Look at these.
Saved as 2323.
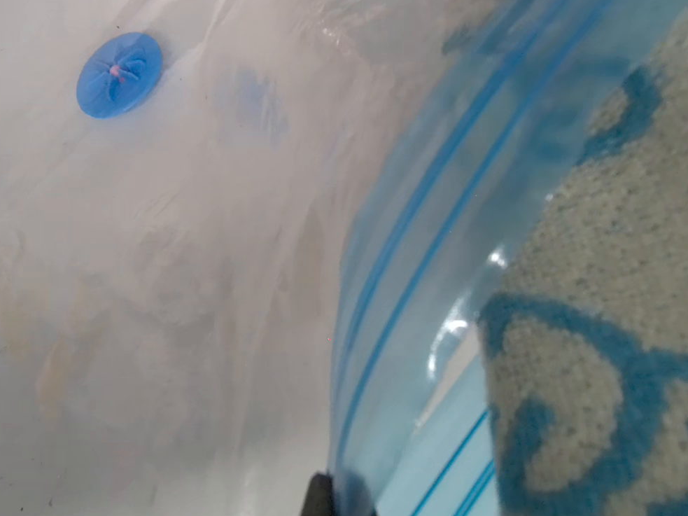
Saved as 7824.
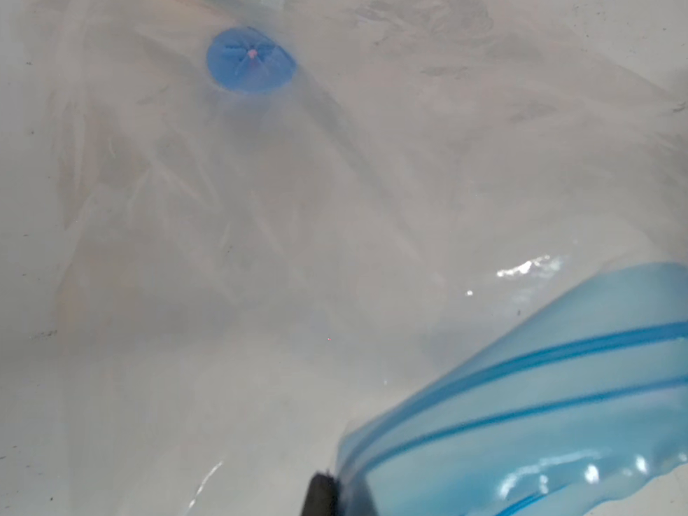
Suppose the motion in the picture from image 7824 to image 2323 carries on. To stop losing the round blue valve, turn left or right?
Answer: left
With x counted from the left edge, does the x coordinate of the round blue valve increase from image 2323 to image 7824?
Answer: yes
